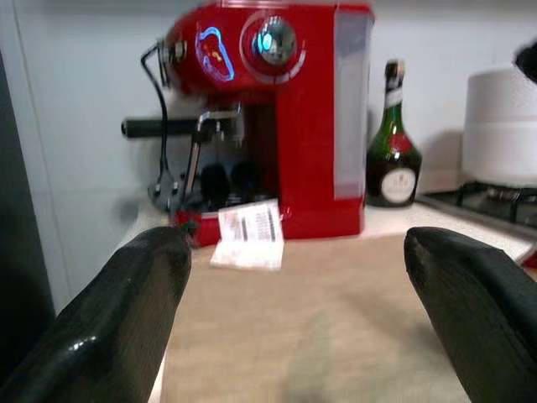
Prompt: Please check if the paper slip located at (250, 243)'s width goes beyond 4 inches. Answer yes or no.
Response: no

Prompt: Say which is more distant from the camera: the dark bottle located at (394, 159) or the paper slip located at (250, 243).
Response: dark bottle

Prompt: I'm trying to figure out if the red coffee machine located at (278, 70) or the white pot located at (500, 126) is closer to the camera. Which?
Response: red coffee machine

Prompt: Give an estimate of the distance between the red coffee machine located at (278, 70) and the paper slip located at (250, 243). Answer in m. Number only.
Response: 0.196

